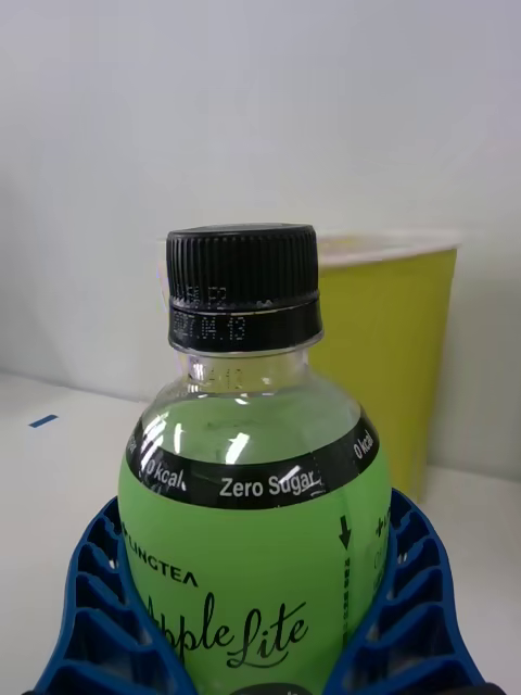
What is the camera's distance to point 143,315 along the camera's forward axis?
0.56 meters

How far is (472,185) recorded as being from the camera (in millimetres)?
325

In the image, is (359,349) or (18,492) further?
(18,492)

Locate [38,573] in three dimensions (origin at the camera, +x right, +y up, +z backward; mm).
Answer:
(-172, -176, -328)

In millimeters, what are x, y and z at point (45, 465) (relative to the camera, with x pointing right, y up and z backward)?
(-245, -134, -484)

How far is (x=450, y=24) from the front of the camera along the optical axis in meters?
0.30

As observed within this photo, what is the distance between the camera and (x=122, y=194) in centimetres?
51.0

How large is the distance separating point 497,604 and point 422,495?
111mm

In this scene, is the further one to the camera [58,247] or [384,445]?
[58,247]

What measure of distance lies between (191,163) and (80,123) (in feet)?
0.56

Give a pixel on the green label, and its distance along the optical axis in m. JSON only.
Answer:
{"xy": [255, 575], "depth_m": 0.076}

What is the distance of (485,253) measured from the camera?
0.34 metres

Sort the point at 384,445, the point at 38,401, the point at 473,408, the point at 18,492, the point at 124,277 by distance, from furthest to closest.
the point at 38,401 > the point at 124,277 > the point at 18,492 > the point at 473,408 > the point at 384,445

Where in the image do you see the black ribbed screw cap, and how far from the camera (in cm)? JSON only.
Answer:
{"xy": [242, 286], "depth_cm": 7.8}

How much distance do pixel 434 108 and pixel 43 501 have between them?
49.1 cm

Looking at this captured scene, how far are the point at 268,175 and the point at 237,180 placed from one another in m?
0.04

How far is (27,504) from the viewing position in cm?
41.5

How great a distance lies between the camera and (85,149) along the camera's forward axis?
0.51 m

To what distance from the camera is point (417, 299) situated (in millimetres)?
235
